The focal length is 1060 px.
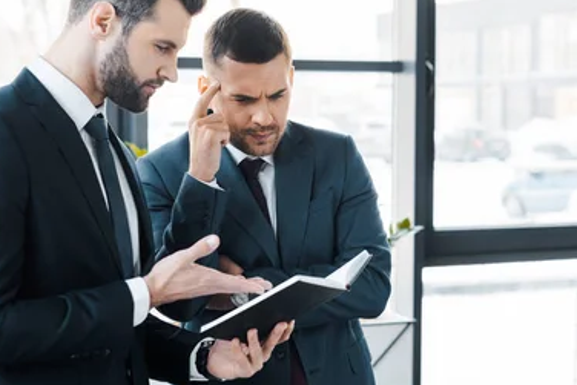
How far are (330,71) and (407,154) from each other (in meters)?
0.42

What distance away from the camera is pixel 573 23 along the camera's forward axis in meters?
4.15

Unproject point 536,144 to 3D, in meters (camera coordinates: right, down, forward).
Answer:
(0.98, -0.19, 4.15)

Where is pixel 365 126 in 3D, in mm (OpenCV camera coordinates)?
(287, -245, 3911)

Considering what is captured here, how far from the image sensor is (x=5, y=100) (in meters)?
1.60

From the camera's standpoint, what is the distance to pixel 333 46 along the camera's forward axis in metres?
3.84

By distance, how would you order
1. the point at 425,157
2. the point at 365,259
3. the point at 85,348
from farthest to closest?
the point at 425,157, the point at 365,259, the point at 85,348

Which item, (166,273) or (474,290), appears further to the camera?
(474,290)

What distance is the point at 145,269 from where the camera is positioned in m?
1.78

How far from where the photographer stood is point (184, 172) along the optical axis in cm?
213

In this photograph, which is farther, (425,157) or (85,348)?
(425,157)

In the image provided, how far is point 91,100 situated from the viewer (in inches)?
67.3

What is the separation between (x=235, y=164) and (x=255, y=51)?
23 cm

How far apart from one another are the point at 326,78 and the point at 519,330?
1.31 metres

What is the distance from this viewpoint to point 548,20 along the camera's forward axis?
412cm

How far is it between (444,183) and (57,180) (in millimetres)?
2609

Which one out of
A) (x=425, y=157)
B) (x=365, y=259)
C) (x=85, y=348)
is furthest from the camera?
(x=425, y=157)

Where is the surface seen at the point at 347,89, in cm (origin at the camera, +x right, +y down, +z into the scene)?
(22, -38, 386)

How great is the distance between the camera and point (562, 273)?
4271 millimetres

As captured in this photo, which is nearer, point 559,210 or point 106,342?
point 106,342

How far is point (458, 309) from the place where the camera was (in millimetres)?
4116

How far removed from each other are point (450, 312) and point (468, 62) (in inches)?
38.2

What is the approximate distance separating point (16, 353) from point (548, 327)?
3.15 m
